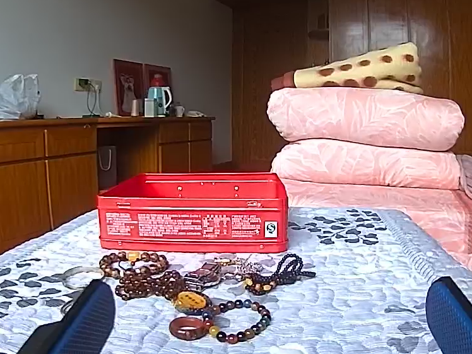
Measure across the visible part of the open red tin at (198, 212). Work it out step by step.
Real span ≈ 24.0 cm
Edge pixels: (97, 211), (287, 213)
Apparent span = √((287 − 97)² + (213 − 211)²) = 190 px
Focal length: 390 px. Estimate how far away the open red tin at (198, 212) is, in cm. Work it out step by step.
Distance = focal length × real span ÷ apparent span = 390 × 24.0 ÷ 190 = 49.3 cm
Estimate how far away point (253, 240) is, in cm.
47.1
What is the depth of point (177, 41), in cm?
354.1
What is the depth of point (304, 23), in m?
4.178
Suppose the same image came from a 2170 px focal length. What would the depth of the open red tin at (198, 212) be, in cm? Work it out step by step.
Distance = focal length × real span ÷ apparent span = 2170 × 24.0 ÷ 190 = 274.1 cm
